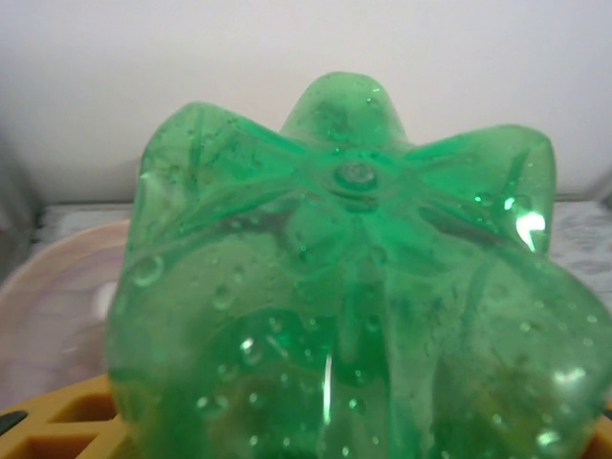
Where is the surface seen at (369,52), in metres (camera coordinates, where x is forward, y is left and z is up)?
(0.540, -0.098, 0.256)

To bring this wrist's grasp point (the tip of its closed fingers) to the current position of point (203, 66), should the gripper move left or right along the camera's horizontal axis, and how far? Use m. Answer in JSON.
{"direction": "left", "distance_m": 0.138}

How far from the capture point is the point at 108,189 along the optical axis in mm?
666

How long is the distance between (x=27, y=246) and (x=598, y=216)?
1.122 metres

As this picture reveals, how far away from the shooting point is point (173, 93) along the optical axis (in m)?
0.542

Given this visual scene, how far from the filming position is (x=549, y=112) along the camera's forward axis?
69.4 centimetres

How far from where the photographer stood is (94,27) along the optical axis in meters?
0.458

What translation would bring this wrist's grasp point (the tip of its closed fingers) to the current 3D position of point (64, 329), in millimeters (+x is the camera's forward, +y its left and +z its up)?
(180, 176, -38)

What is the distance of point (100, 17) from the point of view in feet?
1.478

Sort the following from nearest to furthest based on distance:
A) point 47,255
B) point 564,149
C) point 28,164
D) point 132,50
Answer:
point 47,255 → point 132,50 → point 28,164 → point 564,149

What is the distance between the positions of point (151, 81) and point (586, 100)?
753 millimetres

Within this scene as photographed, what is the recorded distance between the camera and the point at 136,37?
0.474 meters

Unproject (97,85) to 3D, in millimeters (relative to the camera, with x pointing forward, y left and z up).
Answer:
(515, 283, 199)

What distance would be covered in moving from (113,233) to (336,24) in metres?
0.405

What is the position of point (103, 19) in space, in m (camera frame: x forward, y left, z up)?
(0.453, 0.241, 0.255)

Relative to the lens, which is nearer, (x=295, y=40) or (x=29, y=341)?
(x=29, y=341)

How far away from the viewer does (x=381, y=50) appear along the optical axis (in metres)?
0.540

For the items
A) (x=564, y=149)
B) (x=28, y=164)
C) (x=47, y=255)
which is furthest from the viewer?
(x=564, y=149)

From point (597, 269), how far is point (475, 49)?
19.51 inches

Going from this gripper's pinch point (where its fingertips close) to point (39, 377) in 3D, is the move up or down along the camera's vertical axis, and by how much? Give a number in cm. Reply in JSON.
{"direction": "down", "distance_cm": 6.5}

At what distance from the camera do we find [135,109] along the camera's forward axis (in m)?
0.552

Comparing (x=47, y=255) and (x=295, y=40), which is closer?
(x=47, y=255)

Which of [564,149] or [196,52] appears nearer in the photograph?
[196,52]

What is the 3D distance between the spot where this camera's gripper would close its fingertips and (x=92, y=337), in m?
0.251

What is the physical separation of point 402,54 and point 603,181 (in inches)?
26.21

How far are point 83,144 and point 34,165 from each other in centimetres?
9.7

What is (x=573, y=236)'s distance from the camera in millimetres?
771
